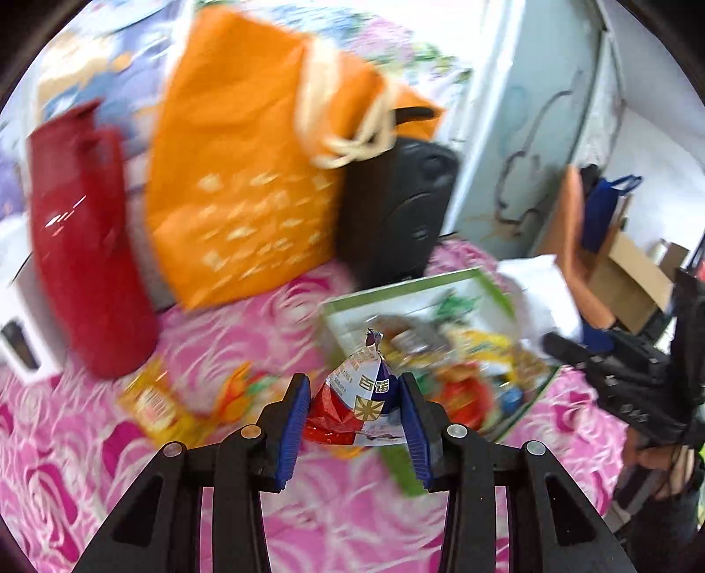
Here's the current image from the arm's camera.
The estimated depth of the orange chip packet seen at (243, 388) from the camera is 249mm.
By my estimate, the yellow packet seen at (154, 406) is 176mm from the camera.
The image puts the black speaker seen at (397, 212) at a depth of 302mm.
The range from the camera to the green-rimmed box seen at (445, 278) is 368mm.
